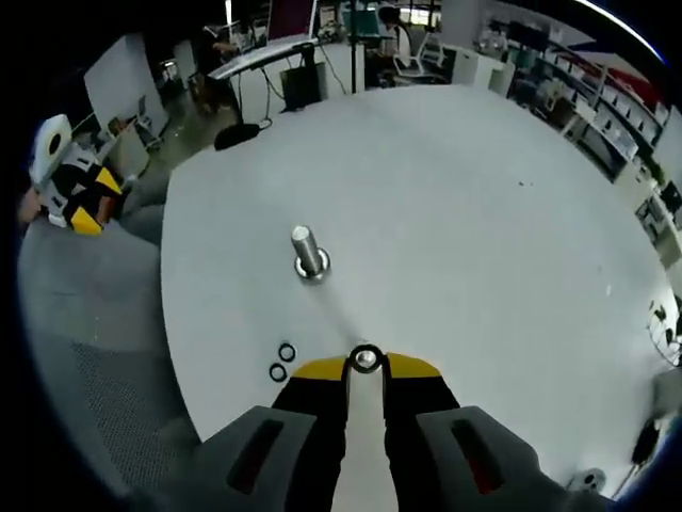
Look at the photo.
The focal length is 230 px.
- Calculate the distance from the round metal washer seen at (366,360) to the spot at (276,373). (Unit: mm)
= 116
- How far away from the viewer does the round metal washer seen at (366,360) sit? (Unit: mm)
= 120
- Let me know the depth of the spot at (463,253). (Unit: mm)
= 245
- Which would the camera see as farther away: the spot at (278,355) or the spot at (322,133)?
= spot at (322,133)
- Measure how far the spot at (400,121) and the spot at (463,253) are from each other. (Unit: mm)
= 334
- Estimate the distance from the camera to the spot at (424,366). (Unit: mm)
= 89
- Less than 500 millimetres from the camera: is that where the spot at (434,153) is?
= yes
